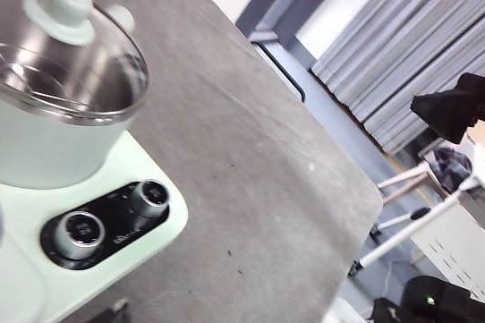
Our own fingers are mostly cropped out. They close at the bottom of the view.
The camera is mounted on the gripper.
- How should the jaws travel relative to themselves to get to the lid?
- Left by 17.2 centimetres; up by 7.4 centimetres; forward by 27.9 centimetres
- How far forward, along the gripper's axis, is the knob at (79, 233) from the tips of the jaws?
- About 18.3 centimetres
- Does the knob at (79, 233) lie left or right of the jaws?
- Left
